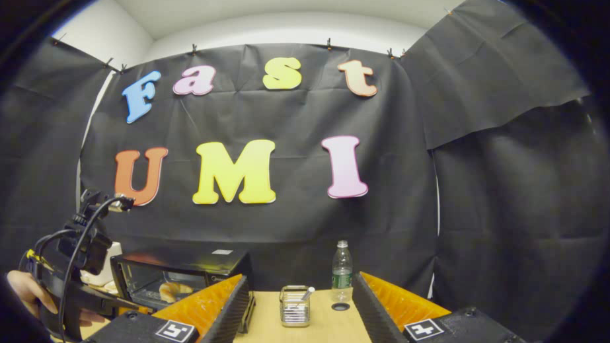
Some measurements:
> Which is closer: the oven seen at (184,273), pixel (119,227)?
oven seen at (184,273)
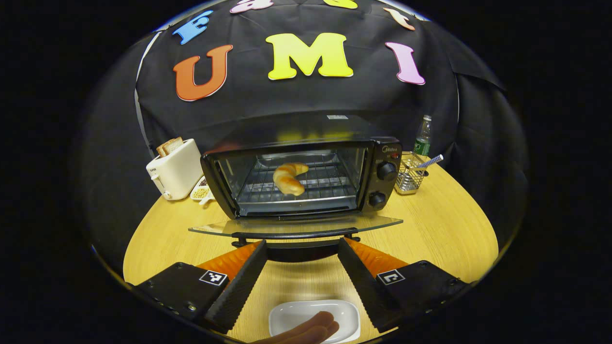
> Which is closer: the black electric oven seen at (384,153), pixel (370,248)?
pixel (370,248)
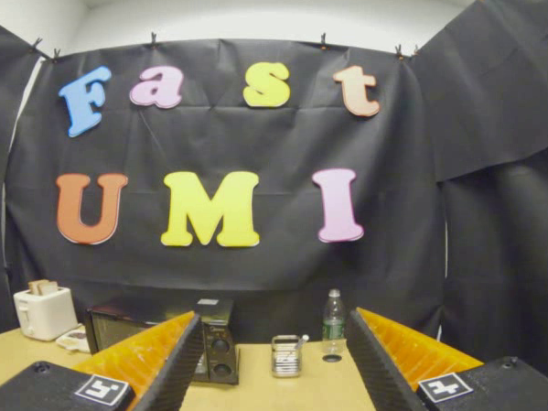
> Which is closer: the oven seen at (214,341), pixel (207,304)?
oven seen at (214,341)
